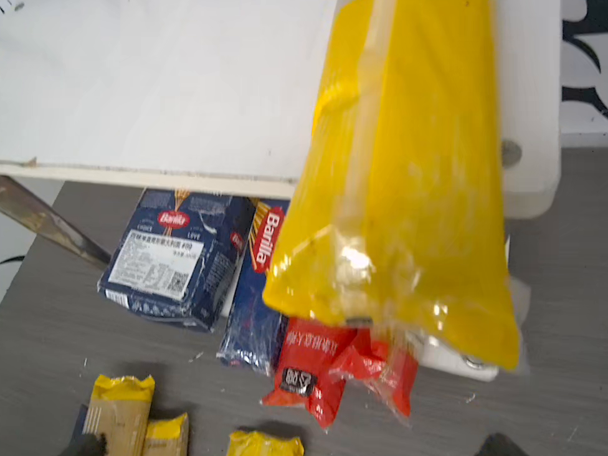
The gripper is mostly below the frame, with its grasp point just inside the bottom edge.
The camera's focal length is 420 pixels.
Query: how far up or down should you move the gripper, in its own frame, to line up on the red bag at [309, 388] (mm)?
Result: Down 225 mm.
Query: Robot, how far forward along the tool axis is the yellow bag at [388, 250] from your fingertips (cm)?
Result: 5.4 cm.
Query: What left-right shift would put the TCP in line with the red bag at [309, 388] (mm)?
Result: Right 18 mm.
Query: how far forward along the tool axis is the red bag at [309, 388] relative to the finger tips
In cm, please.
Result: 21.9 cm.
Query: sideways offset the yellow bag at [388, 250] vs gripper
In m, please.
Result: Right 0.032 m.
